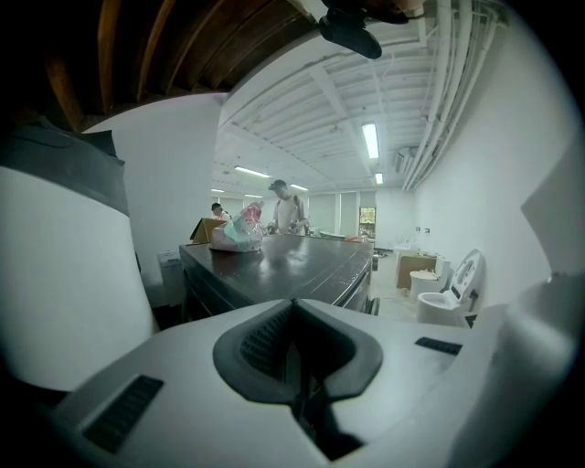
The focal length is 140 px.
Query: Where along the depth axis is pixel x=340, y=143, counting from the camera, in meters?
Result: I'd estimate 2.471m.
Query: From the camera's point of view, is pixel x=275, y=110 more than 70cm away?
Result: yes
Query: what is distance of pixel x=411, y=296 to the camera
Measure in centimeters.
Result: Around 192.7cm.
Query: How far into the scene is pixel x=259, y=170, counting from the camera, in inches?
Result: Estimated at 158.0in.
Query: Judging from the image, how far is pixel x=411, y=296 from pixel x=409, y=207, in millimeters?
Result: That's roughly 3616mm.
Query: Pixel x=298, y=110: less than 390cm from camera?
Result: yes
